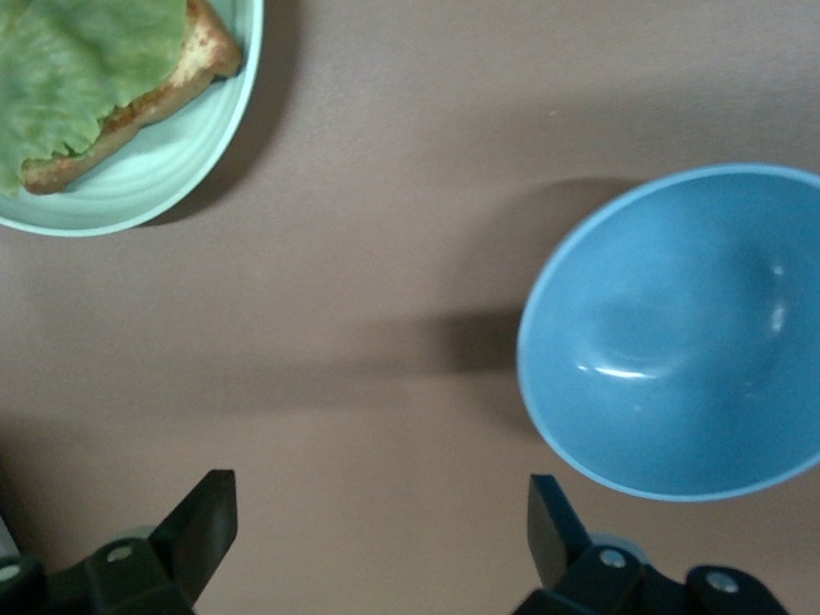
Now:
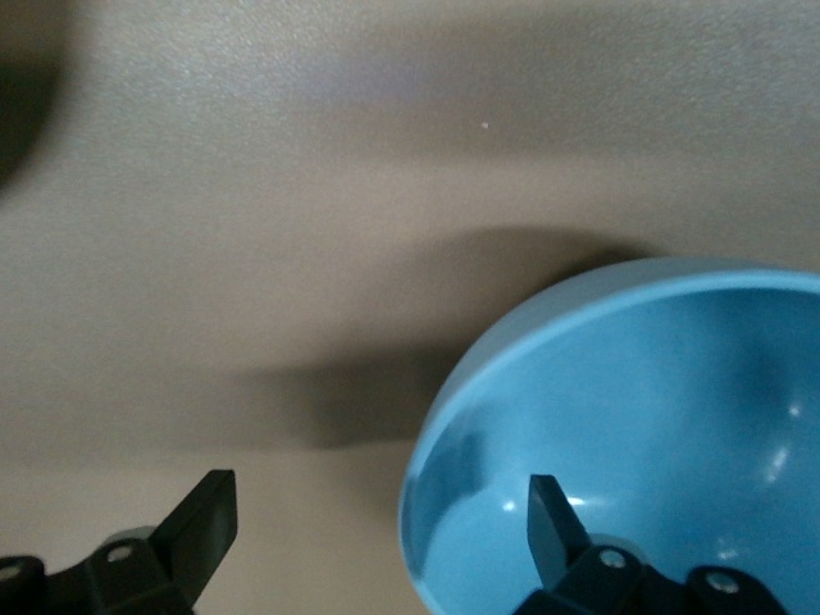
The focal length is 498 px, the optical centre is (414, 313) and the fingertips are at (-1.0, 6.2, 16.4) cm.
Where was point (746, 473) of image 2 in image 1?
[756, 328]
